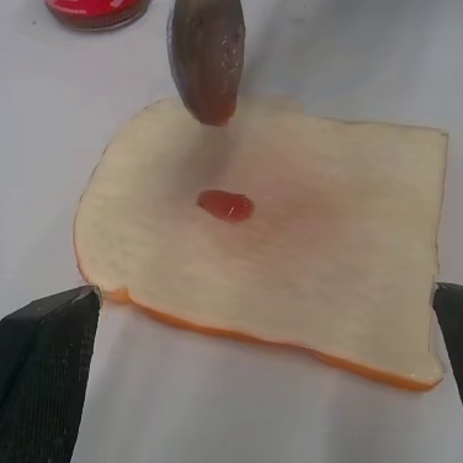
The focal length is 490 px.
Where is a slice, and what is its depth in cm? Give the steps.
Pixel: (326, 273)
Edge pixels: (79, 206), (436, 261)
Apparent span = √((436 − 79)² + (261 − 206)²) = 361 px
Physical span ≈ 13.4 cm
Depth = focal length × physical span ÷ apparent span = 490 × 13.4 ÷ 361 = 18.2 cm
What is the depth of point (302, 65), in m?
0.243
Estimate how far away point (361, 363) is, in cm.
15.3
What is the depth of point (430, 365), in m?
0.152
